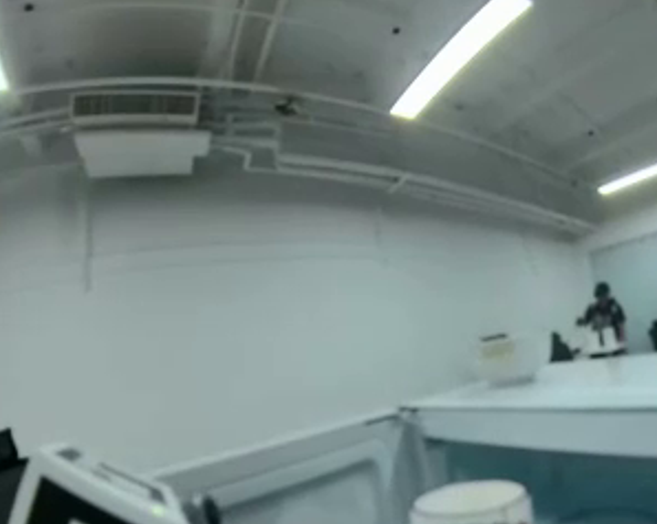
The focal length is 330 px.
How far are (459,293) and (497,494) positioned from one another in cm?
376.3

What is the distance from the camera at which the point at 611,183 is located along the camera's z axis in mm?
3317

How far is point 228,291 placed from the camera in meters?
3.089

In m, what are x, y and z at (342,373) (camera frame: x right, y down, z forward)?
(0.088, 0.989, 3.013)

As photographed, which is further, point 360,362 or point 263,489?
point 360,362

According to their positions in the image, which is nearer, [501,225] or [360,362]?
[360,362]

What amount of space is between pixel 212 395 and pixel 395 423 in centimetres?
277.2

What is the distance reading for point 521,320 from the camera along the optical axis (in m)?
3.742

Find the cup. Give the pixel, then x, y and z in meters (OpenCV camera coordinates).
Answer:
(472,509), at (0.066, 0.130, 0.132)

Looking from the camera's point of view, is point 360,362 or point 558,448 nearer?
point 558,448

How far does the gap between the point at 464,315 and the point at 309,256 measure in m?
1.781

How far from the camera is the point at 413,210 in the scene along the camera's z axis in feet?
12.798

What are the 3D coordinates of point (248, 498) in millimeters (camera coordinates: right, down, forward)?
(-84, 187, 253)

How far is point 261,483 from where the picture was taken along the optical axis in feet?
0.852

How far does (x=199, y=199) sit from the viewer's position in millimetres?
3330

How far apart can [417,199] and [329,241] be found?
4.044 feet

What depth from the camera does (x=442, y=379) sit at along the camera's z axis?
3184mm

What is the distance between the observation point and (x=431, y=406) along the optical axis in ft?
0.942
